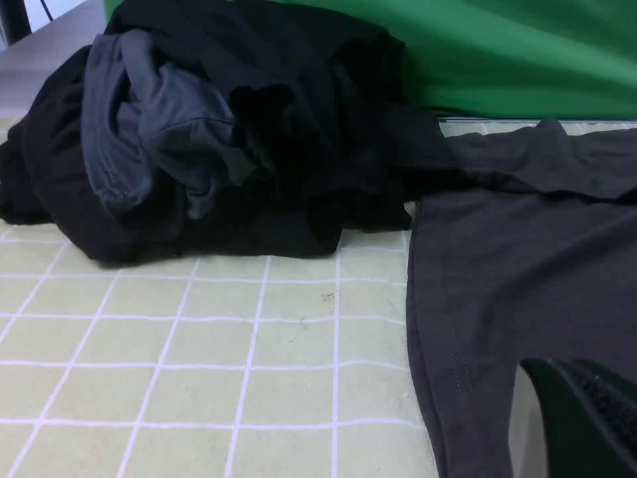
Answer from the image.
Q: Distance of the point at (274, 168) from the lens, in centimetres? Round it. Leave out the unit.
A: 37
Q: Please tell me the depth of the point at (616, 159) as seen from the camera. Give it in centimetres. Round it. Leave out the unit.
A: 53
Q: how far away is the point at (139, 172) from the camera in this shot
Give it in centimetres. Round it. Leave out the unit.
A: 37
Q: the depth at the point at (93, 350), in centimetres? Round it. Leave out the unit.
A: 34
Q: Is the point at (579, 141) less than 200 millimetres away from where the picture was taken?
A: No
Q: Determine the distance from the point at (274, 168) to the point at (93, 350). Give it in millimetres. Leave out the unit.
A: 148
